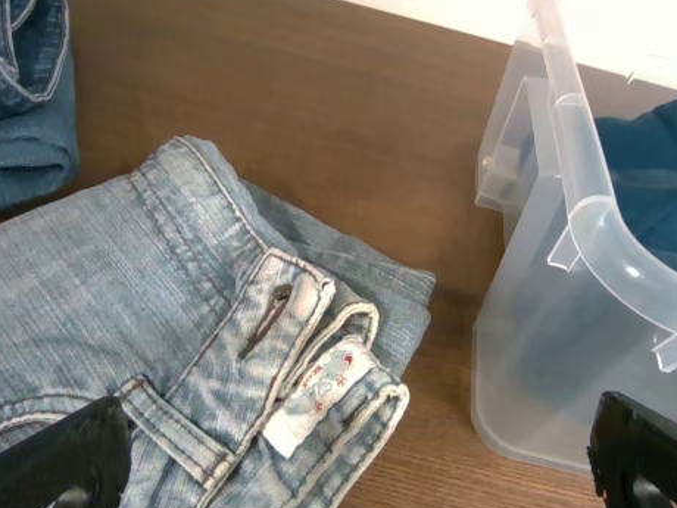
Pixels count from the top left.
I'm trying to figure out if the spot at [71, 203] or the spot at [61, 433] is closer to the camera. Which?
The closer one is the spot at [61, 433].
Which of these two is further from the camera: the spot at [86, 333], the spot at [171, 145]?
The spot at [171, 145] is more distant.
Estimate the camera's range to the spot at [621, 295]. (in centimeters)
Its depth is about 11.0 centimetres.
The spot at [302, 161] and the spot at [356, 96]: which of them is farther from the lens?
the spot at [356, 96]
Measure the spot at [86, 333] to the spot at [621, 295], straight line. (in centimeters)
I'd say 18.3 centimetres.
dist the spot at [356, 96] to the spot at [61, 433]? (in centimeters)
Estimated: 36.5 centimetres.
What's the length of the vector from the spot at [171, 145] to the spot at [71, 203]? (in centimeters)
Somewhere around 5.2 centimetres.
